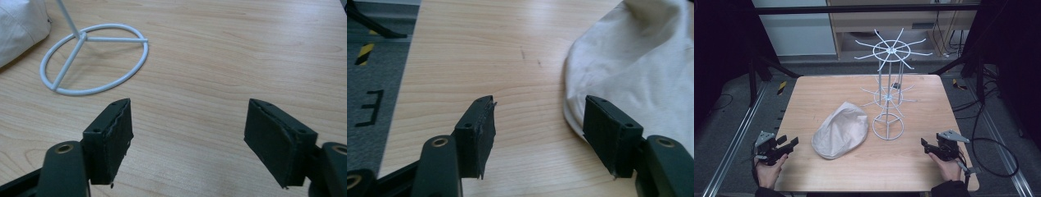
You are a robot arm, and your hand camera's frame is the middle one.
The cap at (642, 61) appears at a camera distance of 0.158 m.
Seen from the camera, of the point at (475, 169) and the point at (425, 97) the further one is the point at (425, 97).
Straight-line distance, the point at (637, 164) to the cap at (642, 61): 0.122 m.
A straight line from the point at (401, 107) to the point at (516, 156) would be 0.124 m long.
Straight-line distance, the point at (366, 93) to the point at (569, 170): 1.191 m.
From where the picture was taken, the point at (401, 107) is about 0.176 m away.
